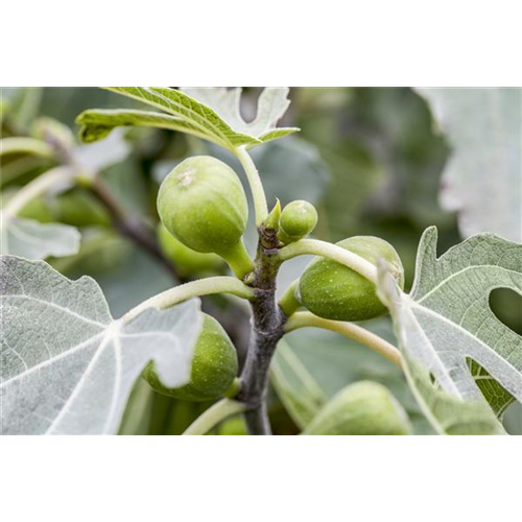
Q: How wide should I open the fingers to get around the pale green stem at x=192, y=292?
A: The pale green stem at x=192, y=292 has a width of 6 millimeters.
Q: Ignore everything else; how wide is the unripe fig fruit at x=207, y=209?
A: For the unripe fig fruit at x=207, y=209, the width is 33 millimeters.
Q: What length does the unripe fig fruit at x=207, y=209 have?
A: The physical length of the unripe fig fruit at x=207, y=209 comes to roughly 49 millimeters.
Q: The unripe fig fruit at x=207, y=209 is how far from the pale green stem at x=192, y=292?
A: Taking depth into account, the pale green stem at x=192, y=292 and the unripe fig fruit at x=207, y=209 are 35 millimeters apart.
